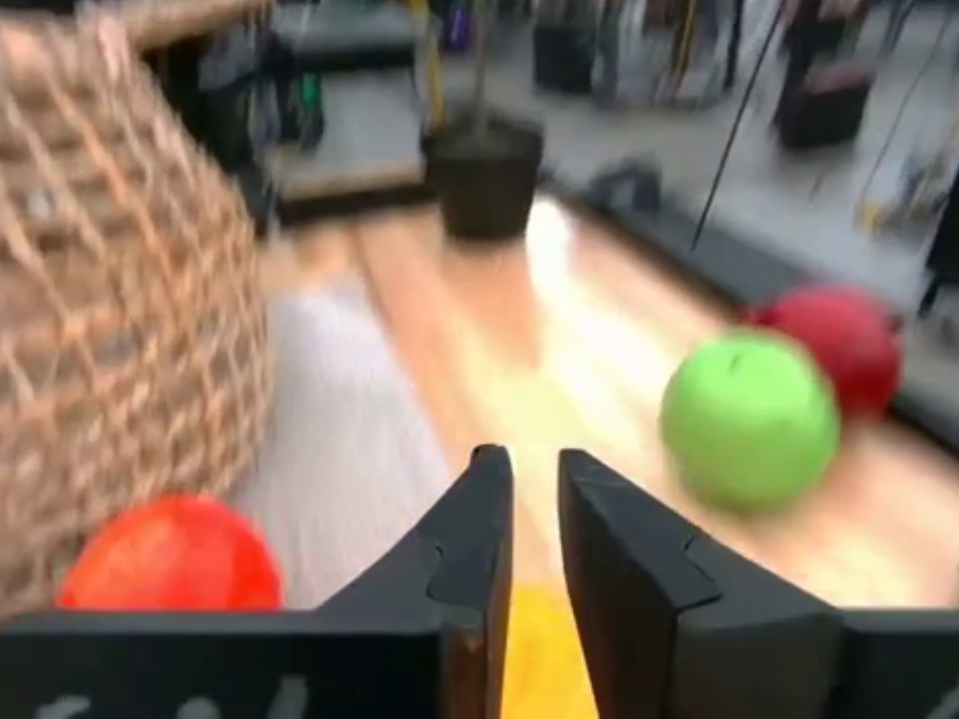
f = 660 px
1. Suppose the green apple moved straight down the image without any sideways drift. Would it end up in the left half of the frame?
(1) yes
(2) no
(2)
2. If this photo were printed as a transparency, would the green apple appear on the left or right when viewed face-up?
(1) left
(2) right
(2)
